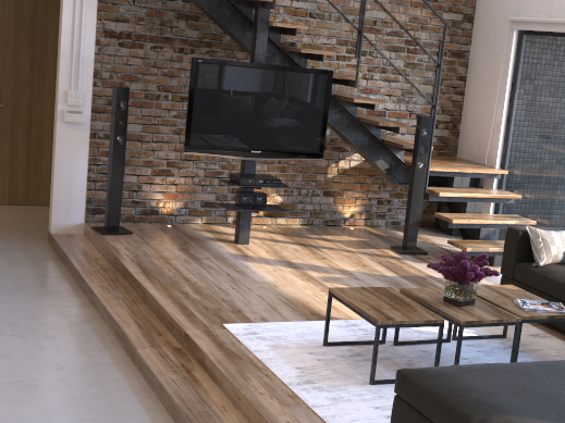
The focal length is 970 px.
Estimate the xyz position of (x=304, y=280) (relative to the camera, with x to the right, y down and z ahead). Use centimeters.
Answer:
(16, 51, 713)

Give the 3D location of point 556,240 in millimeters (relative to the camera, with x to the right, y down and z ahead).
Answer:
(1923, 206, 6655)

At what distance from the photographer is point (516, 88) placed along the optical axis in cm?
890

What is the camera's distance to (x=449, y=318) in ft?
17.1

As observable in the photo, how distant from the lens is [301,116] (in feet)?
26.1

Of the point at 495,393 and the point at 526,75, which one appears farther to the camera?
the point at 526,75

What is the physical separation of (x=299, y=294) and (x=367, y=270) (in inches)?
42.0

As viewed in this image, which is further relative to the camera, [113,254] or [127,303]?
[113,254]

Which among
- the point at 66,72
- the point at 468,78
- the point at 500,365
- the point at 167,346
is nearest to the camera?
the point at 500,365

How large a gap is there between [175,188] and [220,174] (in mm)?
428

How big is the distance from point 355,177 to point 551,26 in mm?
2318

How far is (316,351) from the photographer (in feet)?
18.0

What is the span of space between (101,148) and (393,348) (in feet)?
12.2

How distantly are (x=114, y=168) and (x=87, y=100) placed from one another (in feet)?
2.19

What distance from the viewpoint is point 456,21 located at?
9391 millimetres

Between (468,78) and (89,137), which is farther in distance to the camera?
(468,78)

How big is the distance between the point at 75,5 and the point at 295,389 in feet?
14.6

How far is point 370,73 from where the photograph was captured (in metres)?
9.16

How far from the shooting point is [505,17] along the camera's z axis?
8970 millimetres

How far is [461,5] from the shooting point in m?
9.38

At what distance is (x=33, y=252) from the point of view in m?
8.05

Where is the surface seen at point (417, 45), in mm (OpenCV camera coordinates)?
(1154, -1422, 8196)

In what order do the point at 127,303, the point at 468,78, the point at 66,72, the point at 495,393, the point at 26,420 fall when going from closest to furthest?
the point at 495,393
the point at 26,420
the point at 127,303
the point at 66,72
the point at 468,78
